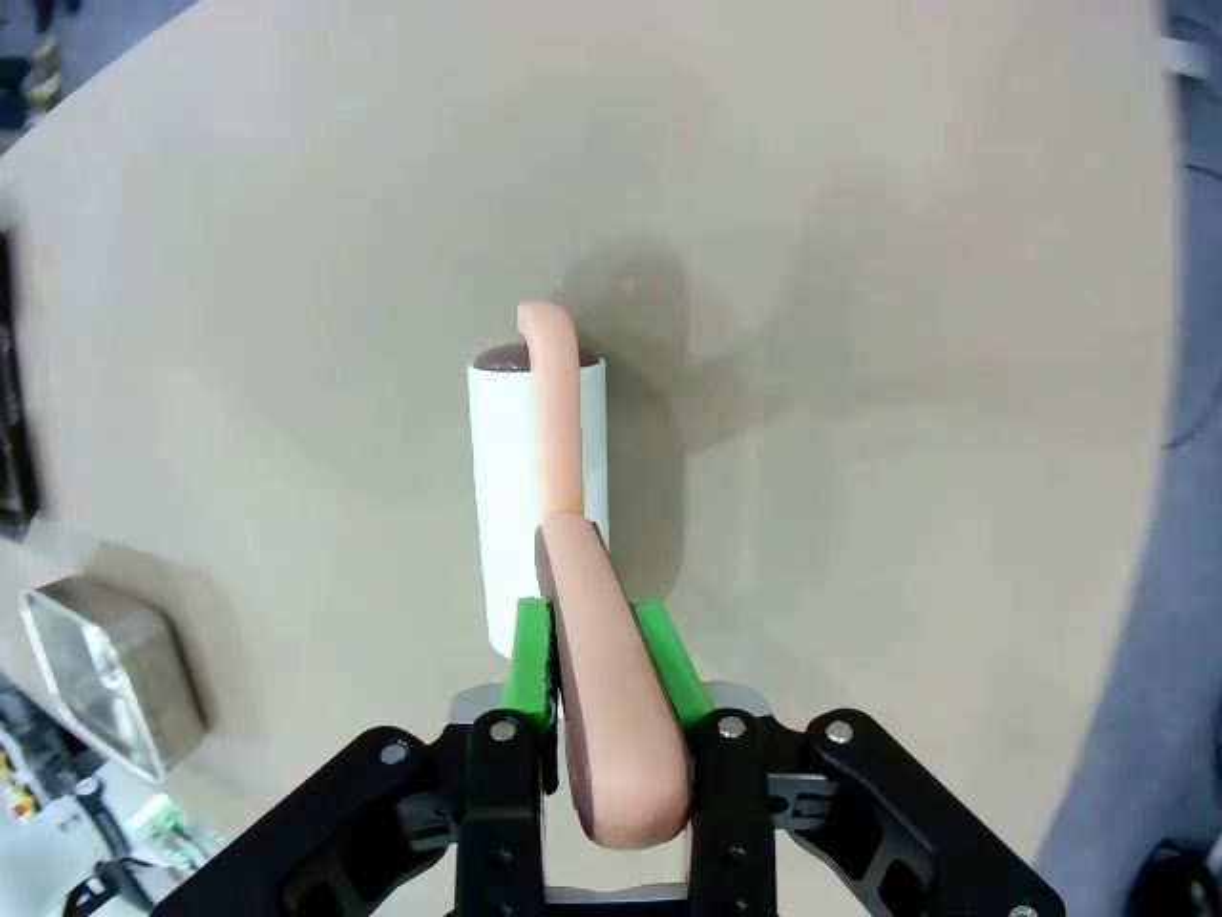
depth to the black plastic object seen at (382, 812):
9.6 centimetres
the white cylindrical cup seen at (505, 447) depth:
20.8 centimetres
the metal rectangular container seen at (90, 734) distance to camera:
41.2 centimetres
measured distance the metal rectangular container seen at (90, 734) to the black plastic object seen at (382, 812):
52.0 centimetres
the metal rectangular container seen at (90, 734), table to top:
5.8 centimetres
